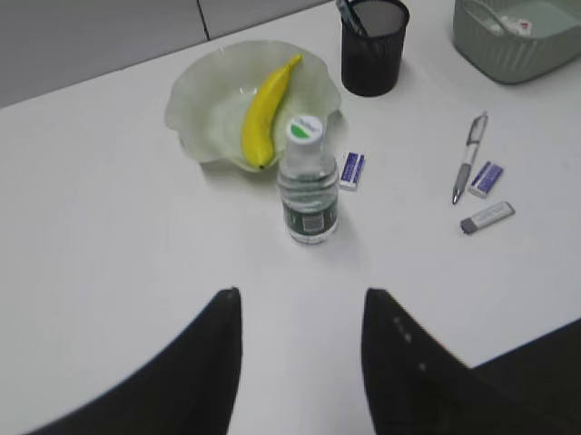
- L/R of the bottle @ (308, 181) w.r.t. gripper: right
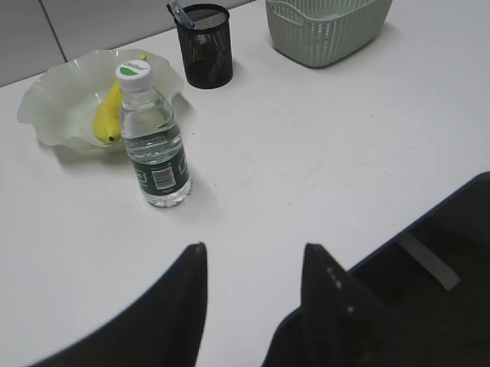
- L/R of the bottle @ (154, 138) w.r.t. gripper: left
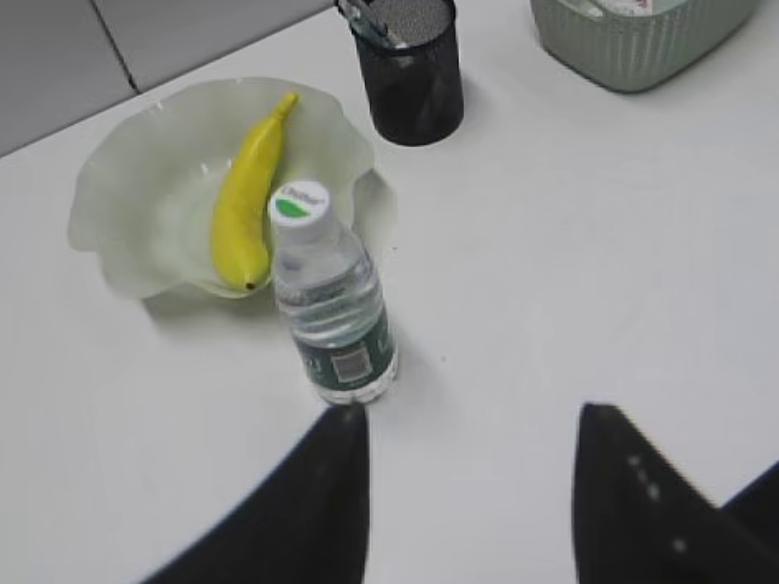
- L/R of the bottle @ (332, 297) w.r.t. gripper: left
